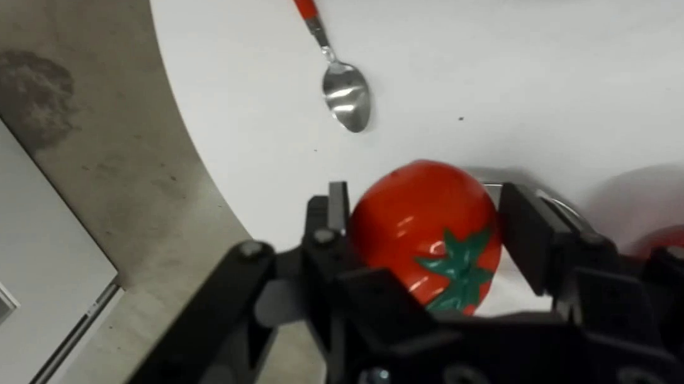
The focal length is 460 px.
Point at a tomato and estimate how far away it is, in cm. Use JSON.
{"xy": [423, 234], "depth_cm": 14.9}
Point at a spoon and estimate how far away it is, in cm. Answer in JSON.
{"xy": [345, 89], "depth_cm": 41.8}
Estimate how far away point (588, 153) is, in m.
0.408
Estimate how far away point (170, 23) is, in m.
0.428
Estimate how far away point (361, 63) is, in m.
0.411
